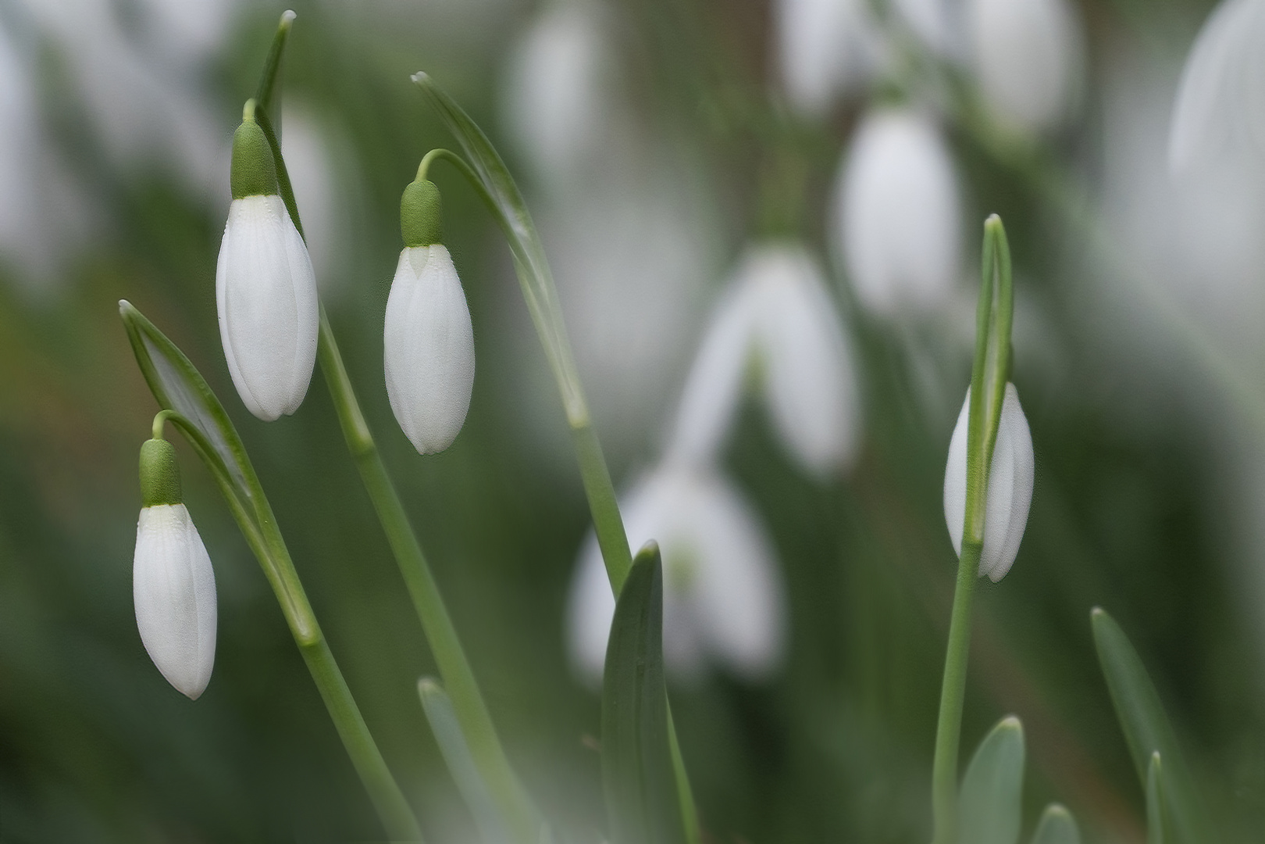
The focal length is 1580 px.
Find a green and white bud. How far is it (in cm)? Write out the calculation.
Pixel: (263, 285)
Opposite edges: (248, 102), (276, 416)
Size in the image = √((276 - 248)² + (416 - 102)²) = 315 px
Actual size ≈ 2.7 cm
Distance = focal length · actual size / size in the image = 1580 · 2.7 / 315 = 13.5 cm
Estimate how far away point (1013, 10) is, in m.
0.195
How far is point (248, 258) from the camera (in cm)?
13.2
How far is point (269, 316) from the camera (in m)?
0.133
